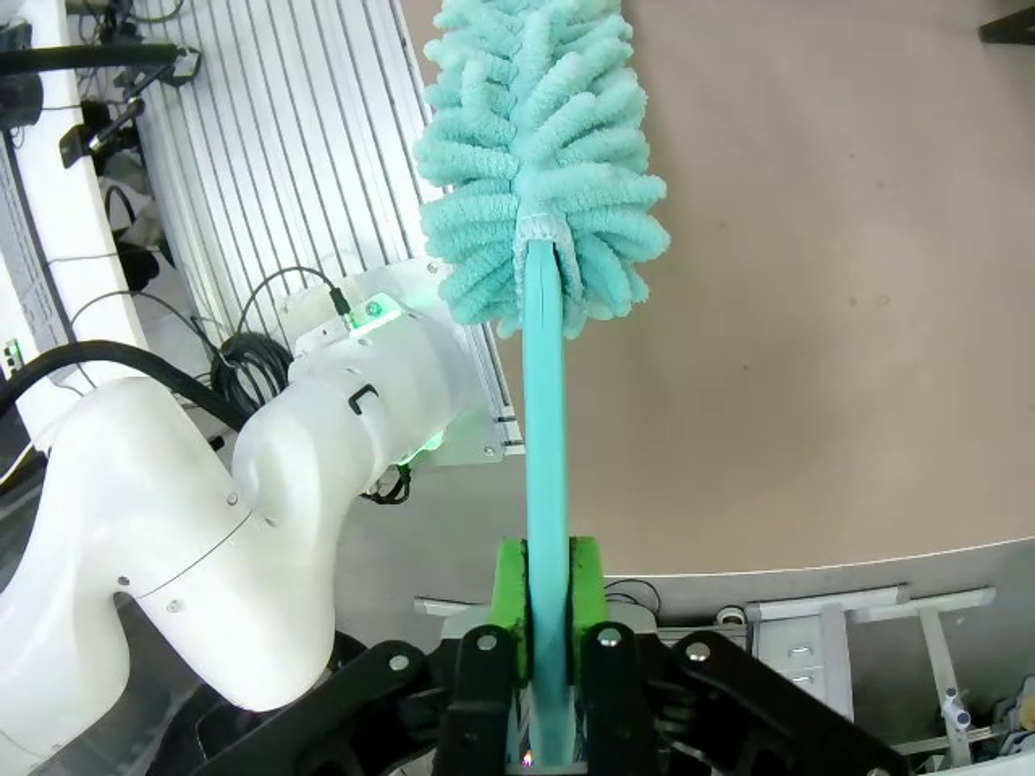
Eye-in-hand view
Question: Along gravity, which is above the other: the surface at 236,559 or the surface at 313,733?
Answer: the surface at 313,733

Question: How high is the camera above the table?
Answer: 390 millimetres

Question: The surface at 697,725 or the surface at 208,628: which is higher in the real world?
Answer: the surface at 697,725

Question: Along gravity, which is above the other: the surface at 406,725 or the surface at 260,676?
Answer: the surface at 406,725

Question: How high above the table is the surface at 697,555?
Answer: 0 millimetres

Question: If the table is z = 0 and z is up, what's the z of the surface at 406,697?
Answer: 338 millimetres

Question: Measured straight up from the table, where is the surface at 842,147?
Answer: 0 millimetres

